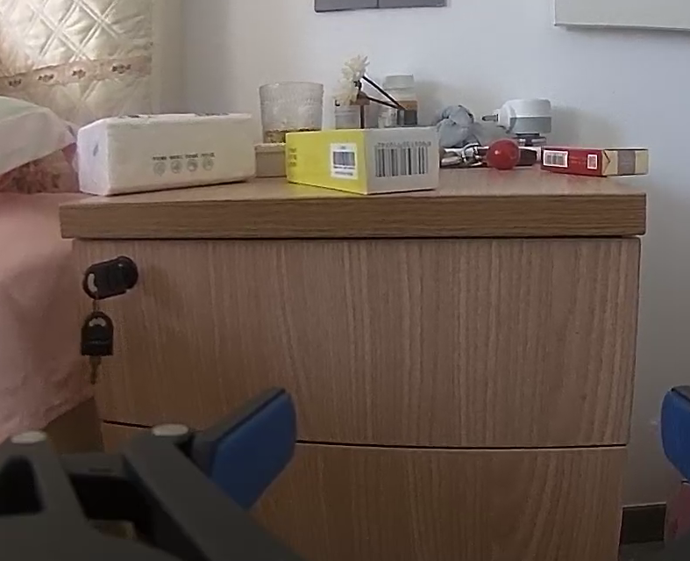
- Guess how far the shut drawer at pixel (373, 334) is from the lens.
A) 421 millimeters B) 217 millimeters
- A
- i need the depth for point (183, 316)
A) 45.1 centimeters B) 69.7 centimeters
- A
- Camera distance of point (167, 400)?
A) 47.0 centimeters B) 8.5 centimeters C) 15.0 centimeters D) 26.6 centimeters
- A
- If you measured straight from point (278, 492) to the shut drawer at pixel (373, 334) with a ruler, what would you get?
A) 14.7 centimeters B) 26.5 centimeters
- A
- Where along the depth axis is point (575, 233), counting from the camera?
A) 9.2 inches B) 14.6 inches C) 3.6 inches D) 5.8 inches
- B
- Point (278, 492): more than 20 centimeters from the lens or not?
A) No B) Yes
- B
